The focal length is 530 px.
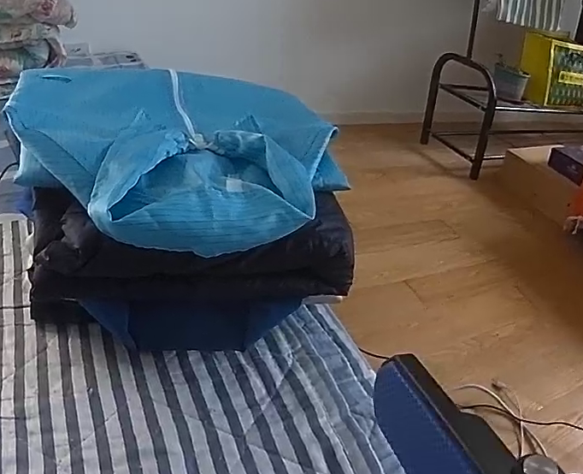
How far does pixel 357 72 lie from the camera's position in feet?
6.736

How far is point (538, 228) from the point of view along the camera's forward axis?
61.19 inches

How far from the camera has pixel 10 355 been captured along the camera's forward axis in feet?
1.527

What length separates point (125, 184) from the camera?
47.6 cm

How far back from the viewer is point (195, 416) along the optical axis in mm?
453

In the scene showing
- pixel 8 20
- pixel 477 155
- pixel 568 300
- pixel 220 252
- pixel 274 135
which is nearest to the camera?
pixel 220 252

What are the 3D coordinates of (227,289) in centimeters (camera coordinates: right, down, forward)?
(-5.8, 4.8, 48.3)

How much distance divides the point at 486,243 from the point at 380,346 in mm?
578

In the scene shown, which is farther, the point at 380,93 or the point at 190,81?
the point at 380,93

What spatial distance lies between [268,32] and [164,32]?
388 millimetres

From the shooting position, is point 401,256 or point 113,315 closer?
point 113,315

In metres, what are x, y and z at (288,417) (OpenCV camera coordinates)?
(0.004, 0.165, 0.467)

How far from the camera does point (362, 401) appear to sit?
0.499 metres

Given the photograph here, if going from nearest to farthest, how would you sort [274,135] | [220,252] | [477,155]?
[220,252] → [274,135] → [477,155]

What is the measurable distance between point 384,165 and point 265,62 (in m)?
0.576

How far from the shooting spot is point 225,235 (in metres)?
0.441

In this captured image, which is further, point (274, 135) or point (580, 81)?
point (580, 81)

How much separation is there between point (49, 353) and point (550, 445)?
0.878 metres

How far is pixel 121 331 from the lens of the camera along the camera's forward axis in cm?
48.2

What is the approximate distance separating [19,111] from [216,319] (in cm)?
31.2

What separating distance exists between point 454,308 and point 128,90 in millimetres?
863

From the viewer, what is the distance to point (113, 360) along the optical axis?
491 mm

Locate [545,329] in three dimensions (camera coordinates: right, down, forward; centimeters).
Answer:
(61.6, 22.2, 114.2)
